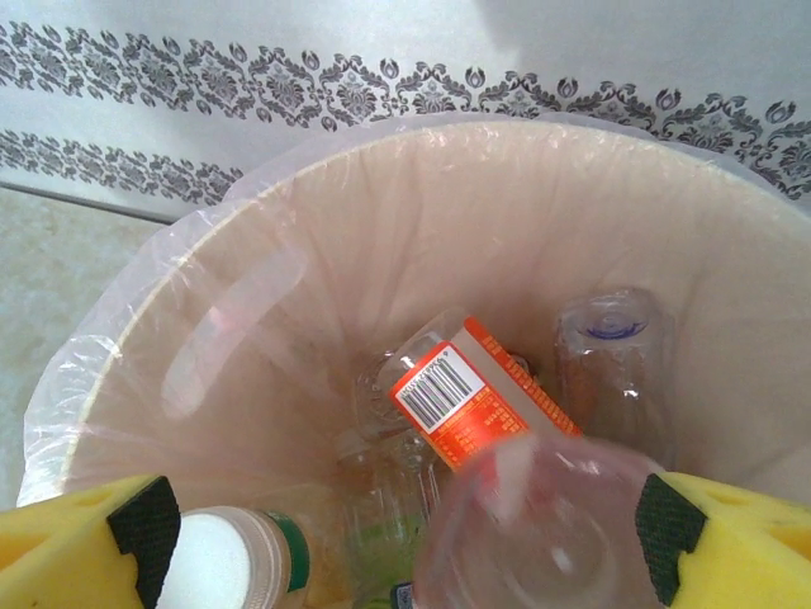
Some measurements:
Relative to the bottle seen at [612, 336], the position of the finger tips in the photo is lower.
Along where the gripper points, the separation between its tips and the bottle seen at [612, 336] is 13 cm.
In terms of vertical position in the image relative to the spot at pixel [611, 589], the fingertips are further up.
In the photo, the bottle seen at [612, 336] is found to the right of the gripper.
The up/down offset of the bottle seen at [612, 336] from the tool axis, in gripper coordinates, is 4 cm down.
